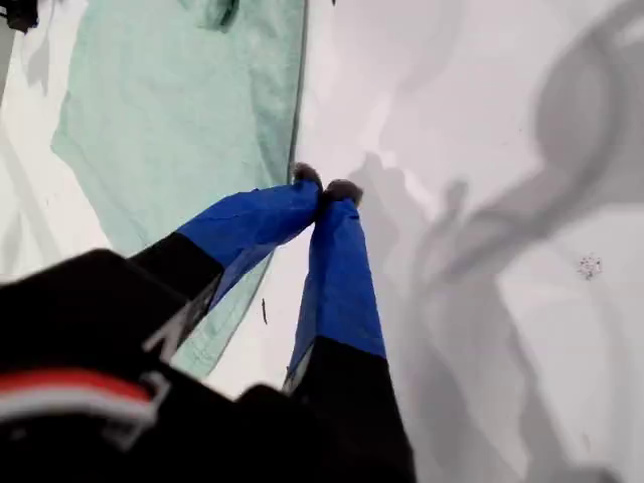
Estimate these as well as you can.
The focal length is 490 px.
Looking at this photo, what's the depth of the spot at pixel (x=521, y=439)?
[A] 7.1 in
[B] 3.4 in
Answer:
A
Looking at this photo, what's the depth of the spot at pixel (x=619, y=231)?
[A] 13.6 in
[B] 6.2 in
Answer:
B
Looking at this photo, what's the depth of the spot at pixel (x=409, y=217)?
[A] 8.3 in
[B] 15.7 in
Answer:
A
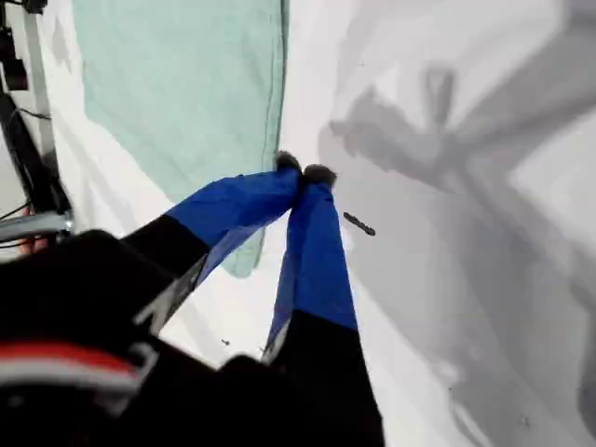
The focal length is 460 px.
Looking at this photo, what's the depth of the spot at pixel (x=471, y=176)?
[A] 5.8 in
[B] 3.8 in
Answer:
A
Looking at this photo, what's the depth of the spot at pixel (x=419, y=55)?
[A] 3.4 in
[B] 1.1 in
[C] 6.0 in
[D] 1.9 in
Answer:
C
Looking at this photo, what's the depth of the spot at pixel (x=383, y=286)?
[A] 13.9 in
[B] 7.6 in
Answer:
B
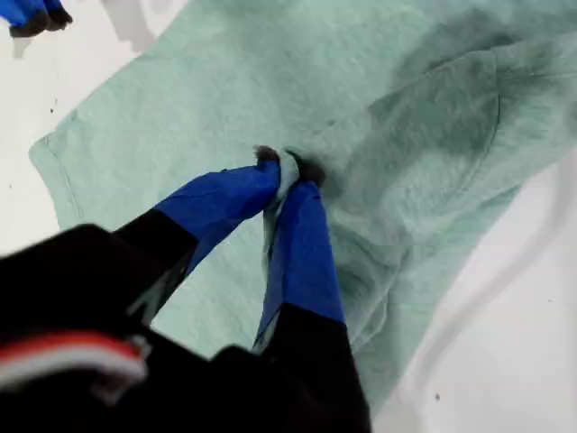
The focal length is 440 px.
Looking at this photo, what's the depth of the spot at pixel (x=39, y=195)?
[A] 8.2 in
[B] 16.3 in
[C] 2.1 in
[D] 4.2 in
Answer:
B
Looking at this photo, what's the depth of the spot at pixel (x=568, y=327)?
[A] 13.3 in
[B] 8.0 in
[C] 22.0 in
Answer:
B
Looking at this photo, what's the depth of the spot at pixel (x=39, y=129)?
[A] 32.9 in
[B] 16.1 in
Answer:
B
